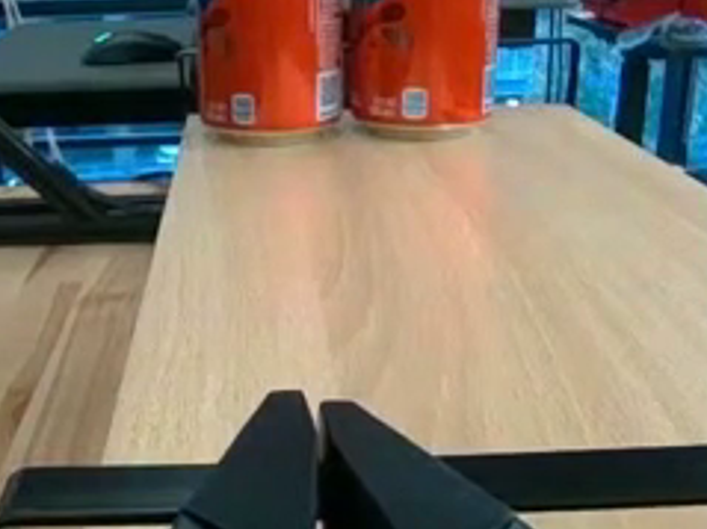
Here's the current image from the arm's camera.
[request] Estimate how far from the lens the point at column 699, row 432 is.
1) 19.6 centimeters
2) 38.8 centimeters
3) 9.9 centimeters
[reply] 1) 19.6 centimeters
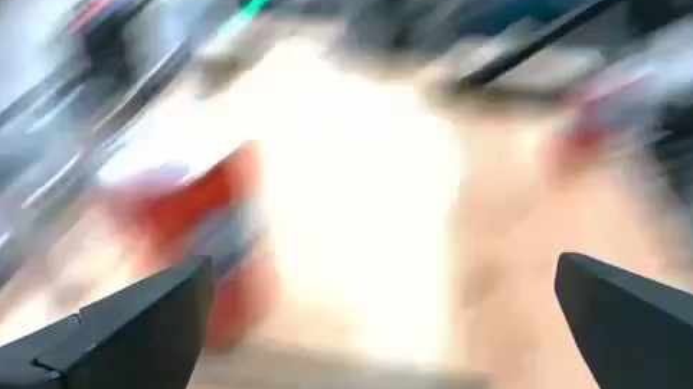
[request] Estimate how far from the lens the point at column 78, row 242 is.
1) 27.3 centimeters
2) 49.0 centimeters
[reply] 2) 49.0 centimeters
